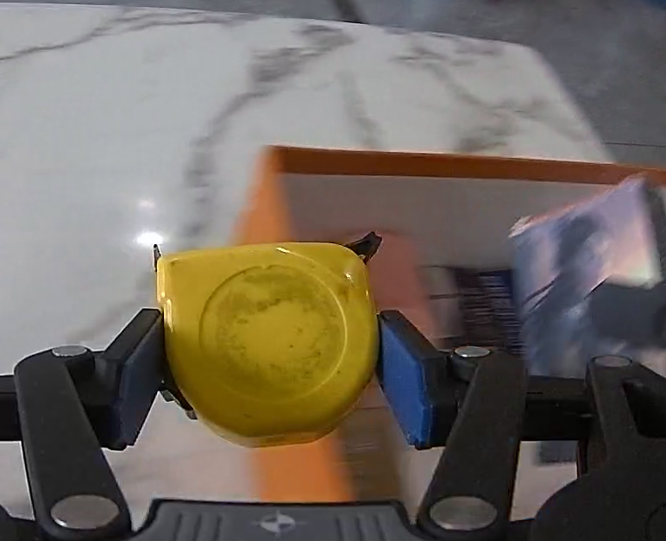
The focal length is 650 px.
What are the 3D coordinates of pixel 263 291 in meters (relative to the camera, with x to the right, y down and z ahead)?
(-0.015, 0.005, 0.144)

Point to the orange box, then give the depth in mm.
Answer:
(447, 161), 340 mm

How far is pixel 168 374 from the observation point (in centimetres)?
14.1

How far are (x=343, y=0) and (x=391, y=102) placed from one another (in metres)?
1.06

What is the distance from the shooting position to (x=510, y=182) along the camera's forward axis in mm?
367

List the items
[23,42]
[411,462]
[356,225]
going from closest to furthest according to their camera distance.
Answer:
[411,462] < [356,225] < [23,42]

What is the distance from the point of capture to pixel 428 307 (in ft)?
1.30

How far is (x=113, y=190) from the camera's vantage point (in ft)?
1.35

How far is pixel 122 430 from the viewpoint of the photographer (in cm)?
10.4

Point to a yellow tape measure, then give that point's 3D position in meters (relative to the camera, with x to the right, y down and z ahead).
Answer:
[270, 342], at (-0.014, 0.016, 0.141)

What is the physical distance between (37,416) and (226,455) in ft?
0.86

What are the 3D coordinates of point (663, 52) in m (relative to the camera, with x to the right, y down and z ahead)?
(1.156, -0.699, 1.914)

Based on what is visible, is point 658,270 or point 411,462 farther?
point 411,462

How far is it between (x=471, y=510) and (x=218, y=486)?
276mm

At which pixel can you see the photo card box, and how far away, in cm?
(585, 278), 19.3 cm

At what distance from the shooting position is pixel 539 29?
5.564 ft

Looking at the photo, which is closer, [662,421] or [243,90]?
[662,421]

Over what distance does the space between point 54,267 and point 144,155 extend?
0.12 meters

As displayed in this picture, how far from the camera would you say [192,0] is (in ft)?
4.31

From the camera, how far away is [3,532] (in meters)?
0.06
